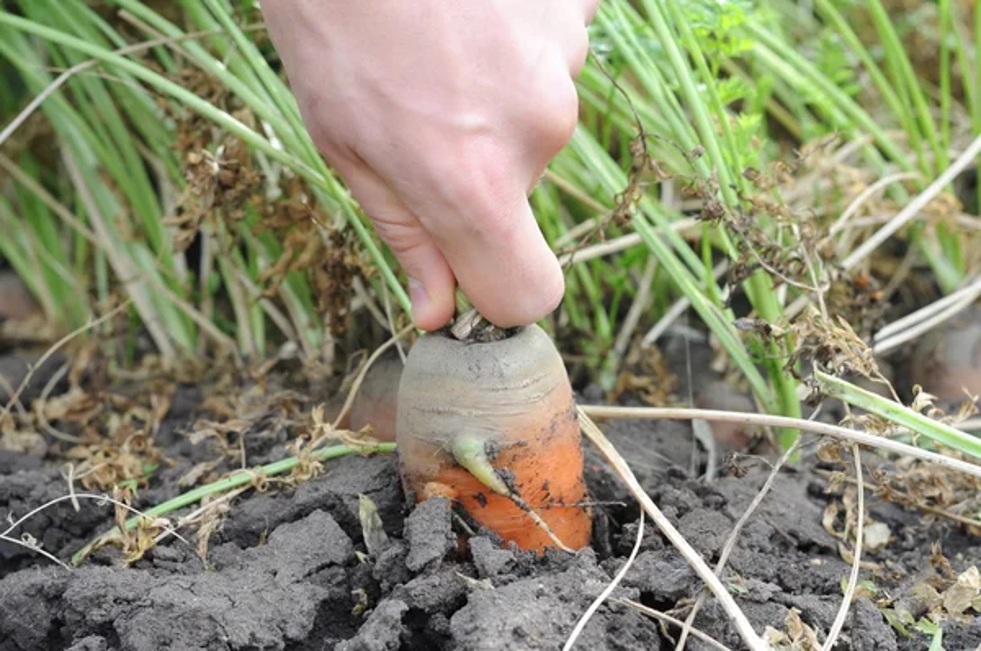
> How far apart are the carrot seen at (496, 435) and the surface at (828, 347) in real space, point to point?
[A] 20 centimetres
[B] 2 centimetres
[C] 5 centimetres
[D] 10 centimetres
D
> How far apart are the surface at (425, 123) and the surface at (700, 493) in real space, point to point?
[A] 30 centimetres
[B] 17 centimetres
[C] 9 centimetres
[D] 55 centimetres
B
> What's the depth to the carrot seen at (496, 435)?
[A] 65 centimetres
[B] 133 centimetres
[C] 93 centimetres
[D] 45 centimetres
D
> Given the surface at (828, 347) and the surface at (425, 123), return the one farther from the camera.
[A] the surface at (425, 123)
[B] the surface at (828, 347)
B
> The surface at (700, 493) is how far from the camera?
[A] 50 centimetres
[B] 101 centimetres
A
> At what distance from the camera does the surface at (725, 385) appear?
[A] 60 centimetres
[B] 36 centimetres
[C] 22 centimetres
A
